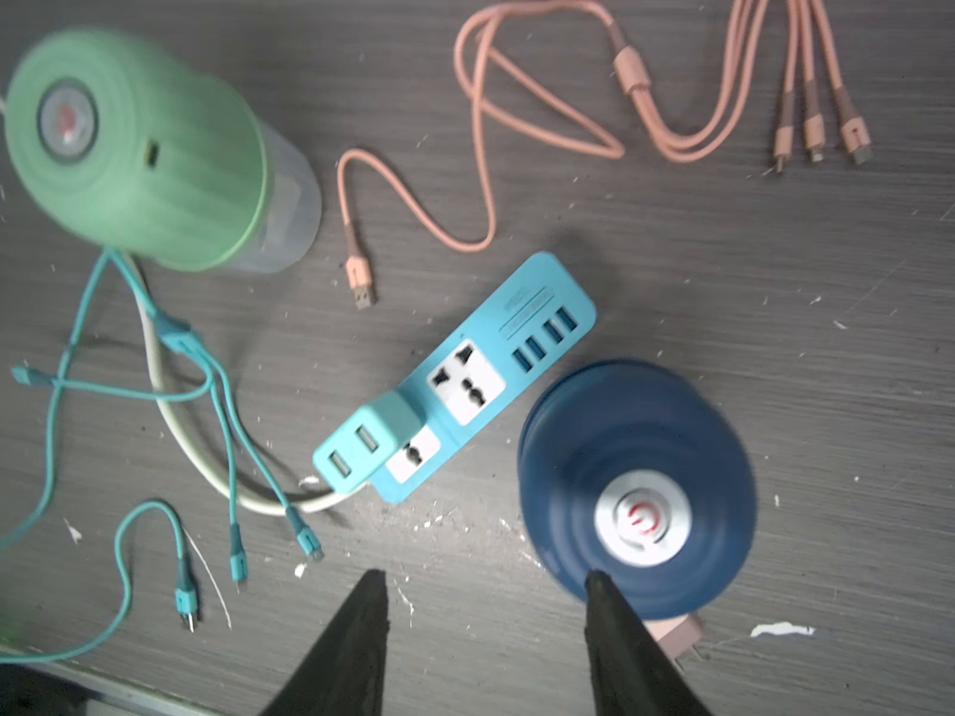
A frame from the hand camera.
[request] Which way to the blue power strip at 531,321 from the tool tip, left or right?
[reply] Right
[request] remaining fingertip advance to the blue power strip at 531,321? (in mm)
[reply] 136 mm
